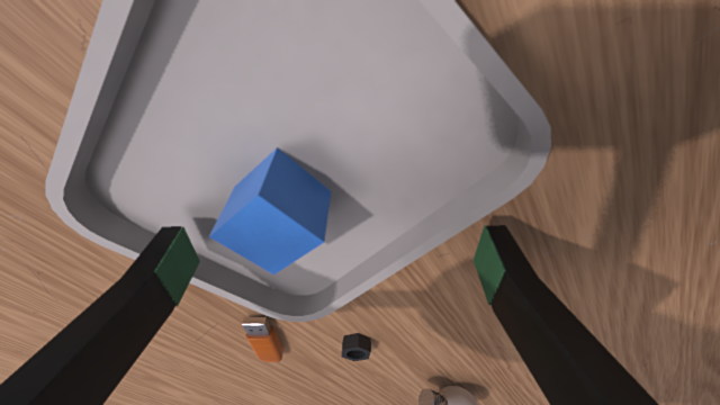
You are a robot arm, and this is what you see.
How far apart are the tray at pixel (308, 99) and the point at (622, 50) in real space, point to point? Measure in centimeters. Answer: Approx. 8.6 cm
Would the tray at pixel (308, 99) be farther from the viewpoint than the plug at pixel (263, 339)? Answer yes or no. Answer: No
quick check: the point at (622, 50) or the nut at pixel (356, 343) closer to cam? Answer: The point at (622, 50)
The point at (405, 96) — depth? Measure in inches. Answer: Approx. 3.7 in
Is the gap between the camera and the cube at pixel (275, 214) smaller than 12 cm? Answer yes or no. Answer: Yes
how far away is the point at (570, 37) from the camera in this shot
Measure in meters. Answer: Approx. 0.085 m
